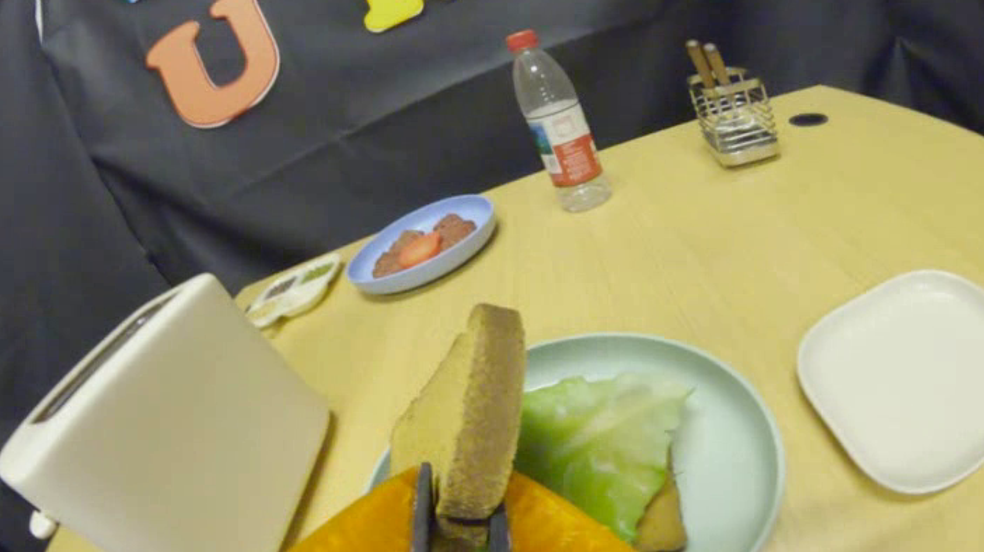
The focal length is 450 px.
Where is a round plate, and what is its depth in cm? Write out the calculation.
Position in the image: (471, 206)
Opposite edges: (350, 279), (494, 212)
Apparent span = sqrt((494 - 350)**2 + (279 - 212)**2) = 159 px
Actual span ~ 20.9 cm
Distance = focal length * actual span / apparent span = 450 * 20.9 / 159 = 59.2 cm
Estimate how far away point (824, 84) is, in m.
0.653
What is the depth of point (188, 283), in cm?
24.8
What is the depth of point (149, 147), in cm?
75.6
